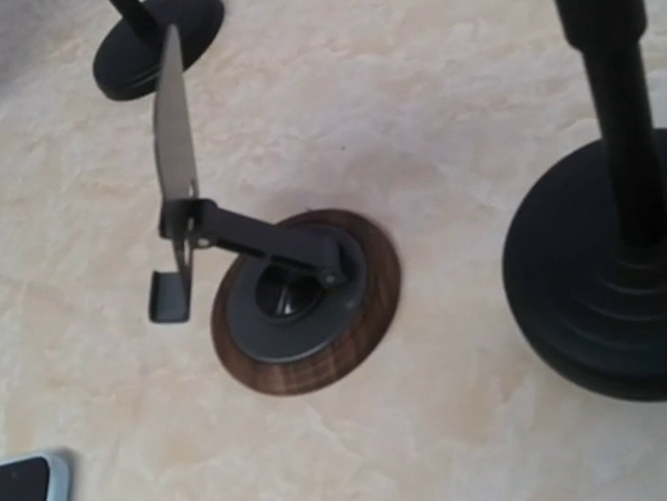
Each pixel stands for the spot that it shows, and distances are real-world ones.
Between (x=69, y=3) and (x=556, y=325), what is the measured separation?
60.7cm

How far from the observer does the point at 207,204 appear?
278 millimetres

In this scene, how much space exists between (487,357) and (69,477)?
208 millimetres

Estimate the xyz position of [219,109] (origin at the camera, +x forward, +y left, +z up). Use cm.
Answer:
(43.6, 7.1, 8.8)

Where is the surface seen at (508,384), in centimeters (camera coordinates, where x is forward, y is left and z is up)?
(25.9, -6.5, -5.0)

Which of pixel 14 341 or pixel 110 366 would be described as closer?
pixel 110 366

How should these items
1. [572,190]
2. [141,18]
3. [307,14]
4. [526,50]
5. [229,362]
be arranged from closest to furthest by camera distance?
[572,190] < [229,362] < [526,50] < [307,14] < [141,18]

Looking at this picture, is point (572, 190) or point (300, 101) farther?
point (300, 101)

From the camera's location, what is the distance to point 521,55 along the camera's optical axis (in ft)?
1.140

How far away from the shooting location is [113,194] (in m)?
0.439

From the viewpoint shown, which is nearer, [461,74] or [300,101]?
[461,74]

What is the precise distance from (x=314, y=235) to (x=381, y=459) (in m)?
0.111

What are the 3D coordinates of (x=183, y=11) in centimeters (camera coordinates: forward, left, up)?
(50.0, 11.0, 17.5)

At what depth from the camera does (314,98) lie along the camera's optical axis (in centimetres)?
40.1

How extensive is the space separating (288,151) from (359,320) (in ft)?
0.421

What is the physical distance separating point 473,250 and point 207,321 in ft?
0.437

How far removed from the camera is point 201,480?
295 mm

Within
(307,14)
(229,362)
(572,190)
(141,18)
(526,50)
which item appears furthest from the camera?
(141,18)

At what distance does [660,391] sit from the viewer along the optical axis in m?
0.224

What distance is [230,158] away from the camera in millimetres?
405

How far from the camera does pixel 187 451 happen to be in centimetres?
30.6

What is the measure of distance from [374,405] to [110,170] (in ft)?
0.870

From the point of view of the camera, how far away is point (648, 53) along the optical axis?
1.024 feet
